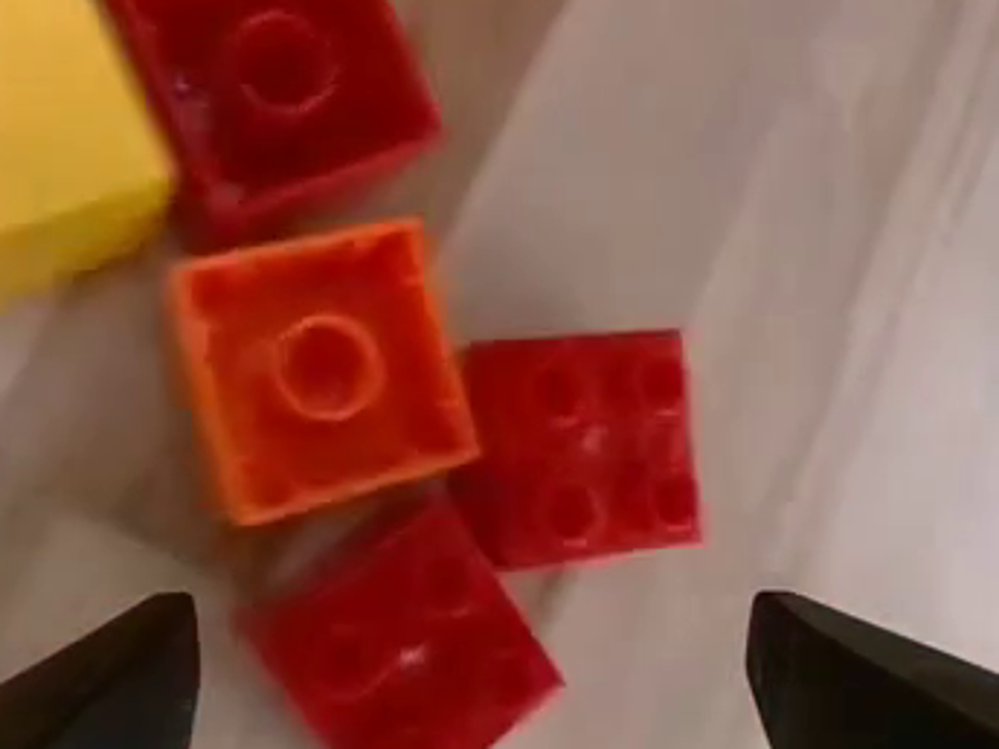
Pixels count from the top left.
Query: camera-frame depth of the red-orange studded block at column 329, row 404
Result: 11.7cm
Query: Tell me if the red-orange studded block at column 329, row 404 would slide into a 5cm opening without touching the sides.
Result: Yes
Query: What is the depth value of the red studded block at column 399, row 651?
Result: 12.2cm
